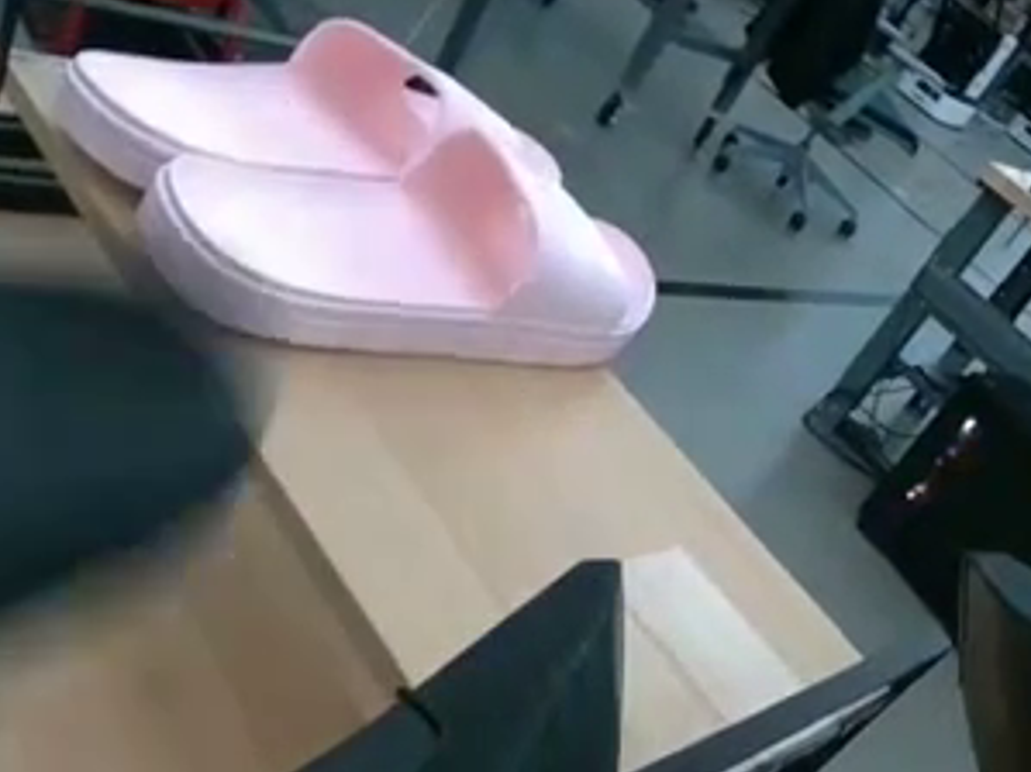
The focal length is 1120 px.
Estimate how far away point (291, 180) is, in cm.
44.0
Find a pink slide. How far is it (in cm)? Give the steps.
Location: (336, 112)
Edge pixels: (60, 108), (480, 101)
Apparent span = √((480 - 60)² + (108 - 101)²) = 420 px
Physical span ≈ 17.9 cm
Depth = focal length · physical span / apparent span = 1120 · 17.9 / 420 = 47.7 cm
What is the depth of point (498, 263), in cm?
45.8
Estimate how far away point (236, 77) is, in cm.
48.2
